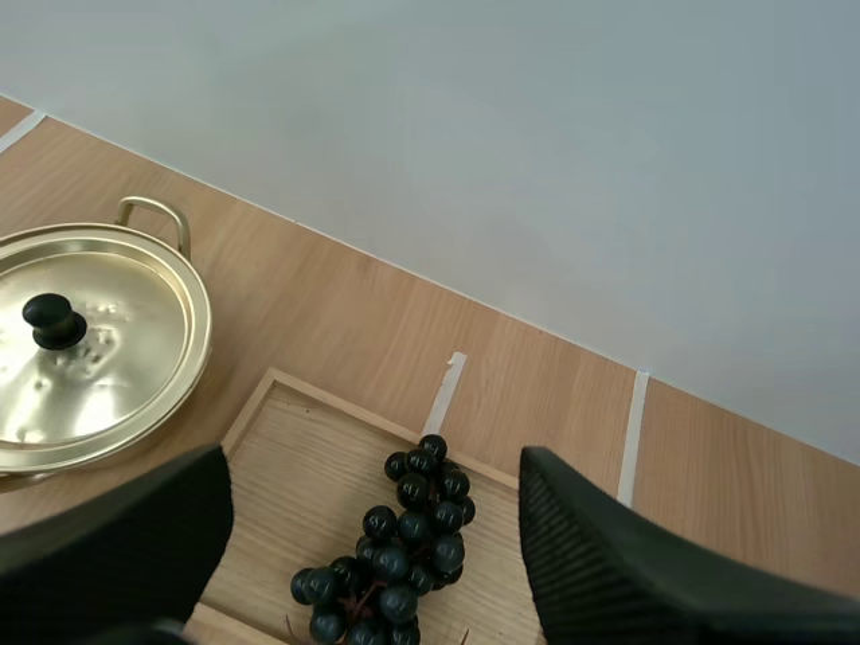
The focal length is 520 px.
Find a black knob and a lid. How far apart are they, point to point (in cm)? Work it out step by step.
Black knob: at (58, 328), depth ≈ 29.7 cm
Lid: at (105, 316), depth ≈ 32.3 cm
Gap across the image ≈ 1.3 cm
Depth gap = 32.3 − 29.7 = 2.6 cm
Distance = √(gap across the image² + depth gap²) = √(1.3² + 2.6²) = 2.9 cm
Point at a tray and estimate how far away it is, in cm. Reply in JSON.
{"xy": [305, 450], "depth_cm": 37.5}
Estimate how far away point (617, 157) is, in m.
0.320
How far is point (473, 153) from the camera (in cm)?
35.6
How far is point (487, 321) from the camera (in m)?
0.474
